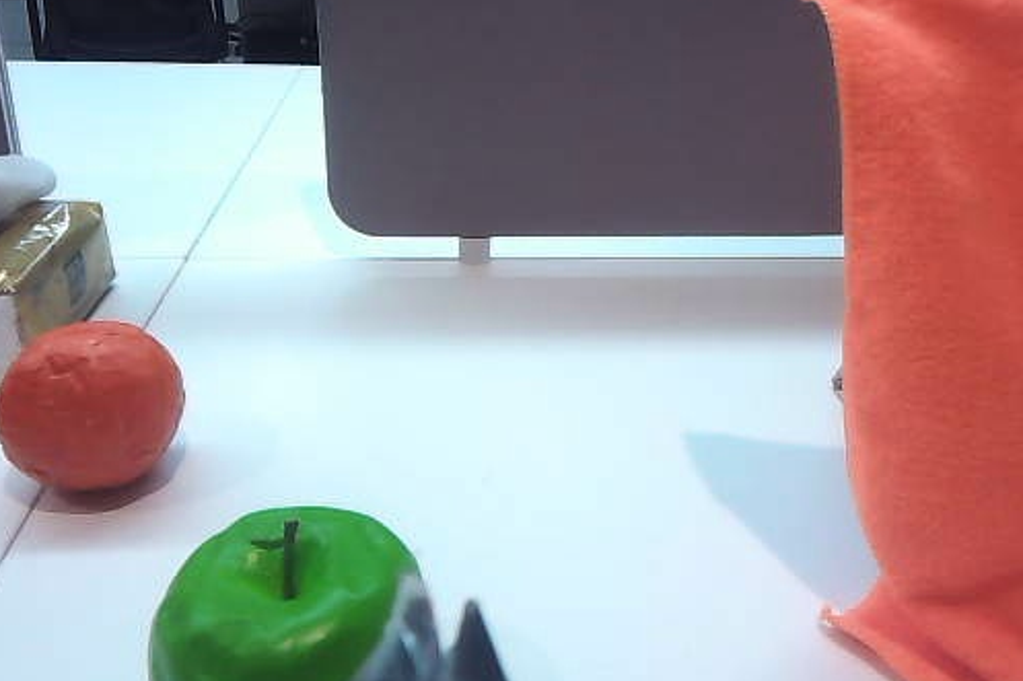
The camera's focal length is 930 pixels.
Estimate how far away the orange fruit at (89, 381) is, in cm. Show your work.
Real size: about 6.9 cm
Endpoints: (89, 321), (89, 488)
Apparent size = 488 - 321 = 167 px
Distance from the camera = focal length * real size / apparent size = 930 * 6.9 / 167 = 38.4 cm
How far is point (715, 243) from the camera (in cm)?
72.6
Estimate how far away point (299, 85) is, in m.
1.233
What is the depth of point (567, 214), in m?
0.659
